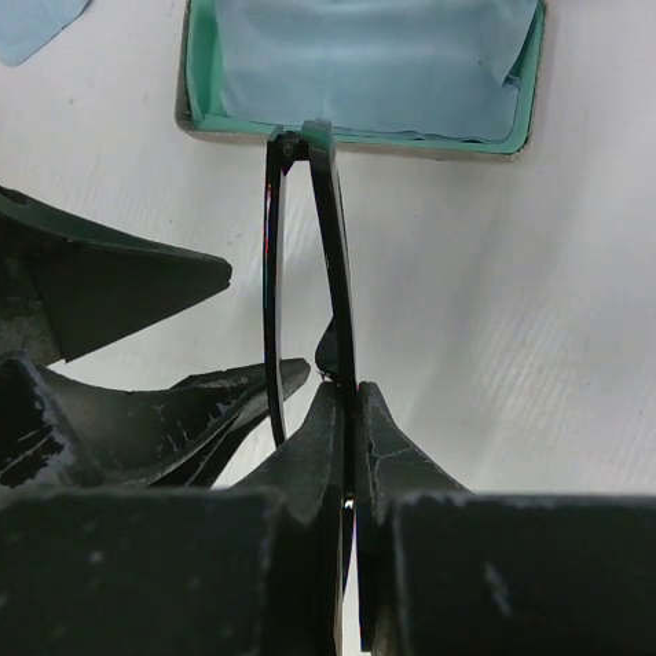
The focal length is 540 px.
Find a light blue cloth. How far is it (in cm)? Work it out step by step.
Pixel: (418, 68)
Edges: (224, 70), (510, 70)
Size in pixels = 510 - 224 = 286 px
Physical size ≈ 13.2 cm
Distance = focal length · physical size / size in pixels = 540 · 13.2 / 286 = 24.9 cm
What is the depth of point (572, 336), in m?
0.240
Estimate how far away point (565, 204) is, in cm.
23.5
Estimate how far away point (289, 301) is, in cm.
26.4
